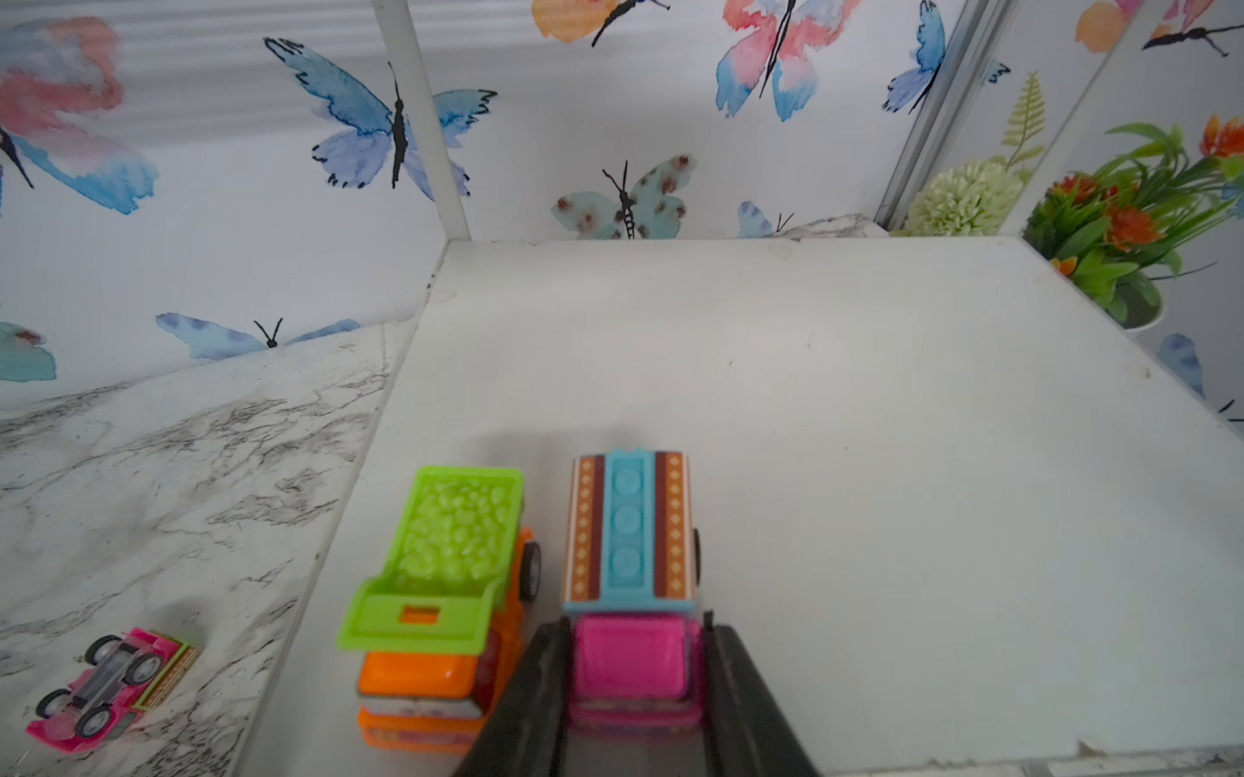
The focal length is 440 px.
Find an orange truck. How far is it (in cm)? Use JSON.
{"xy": [434, 619], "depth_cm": 8.0}
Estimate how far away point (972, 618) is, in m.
0.109
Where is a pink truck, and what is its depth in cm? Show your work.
Location: (632, 540)
Opposite edges: (562, 594), (695, 589)
Span in pixels = √((695 − 562)² + (594 − 589)²) = 133 px
Actual span ≈ 2.4 cm
Depth = focal length × actual span / span in pixels = 440 × 2.4 / 133 = 7.9 cm
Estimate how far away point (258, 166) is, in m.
0.310
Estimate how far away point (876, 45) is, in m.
0.414
